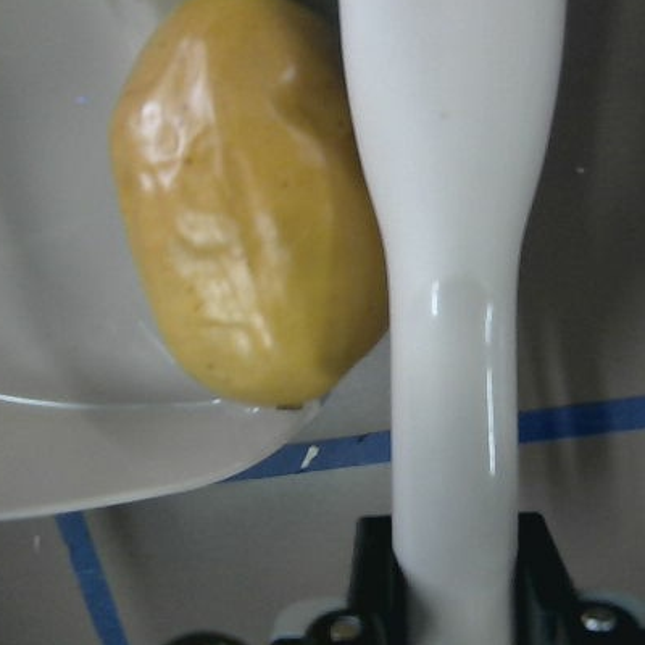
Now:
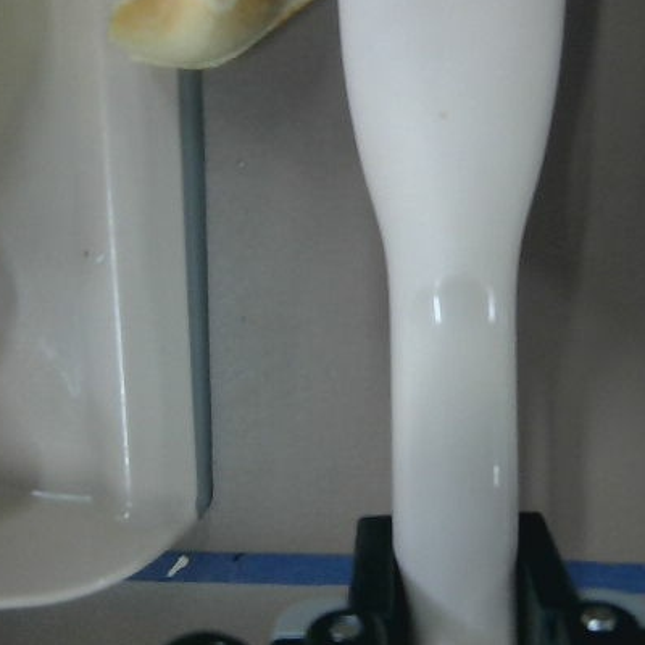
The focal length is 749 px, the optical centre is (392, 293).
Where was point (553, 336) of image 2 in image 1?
[621, 160]
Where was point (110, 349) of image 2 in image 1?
hidden
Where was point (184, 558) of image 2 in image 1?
[314, 448]
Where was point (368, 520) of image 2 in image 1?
on the gripper
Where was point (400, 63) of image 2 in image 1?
moved
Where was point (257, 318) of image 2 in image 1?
hidden
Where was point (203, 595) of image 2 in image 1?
[338, 481]
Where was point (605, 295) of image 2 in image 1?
out of view
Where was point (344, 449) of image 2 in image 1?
hidden
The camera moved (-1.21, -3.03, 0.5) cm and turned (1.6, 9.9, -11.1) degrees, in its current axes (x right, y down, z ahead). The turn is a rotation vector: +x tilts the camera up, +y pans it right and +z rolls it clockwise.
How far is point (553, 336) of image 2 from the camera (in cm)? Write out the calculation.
Same point in image 1: (621, 160)
Lens distortion: small
Corrected for the turn = (621, 160) rotated by (-1.6, -9.9, 11.1) degrees = (504, 218)
Shift in y = 218 - 336 = -118 px
Pixels from centre = 218 - 293 = -75 px
Depth = (focal length × move down - pixels from centre × move ahead) / shift = (749 × (-3.03) - (-75) × 0.5) / (-118) = (-2269.47 - (-37.5)) / (-118) = -2231.97 / (-118) = 18.9 cm
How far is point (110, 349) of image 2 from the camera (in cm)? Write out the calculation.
Same point in image 1: hidden, so can't triangulate
Estimated depth ≈ 18.6 cm
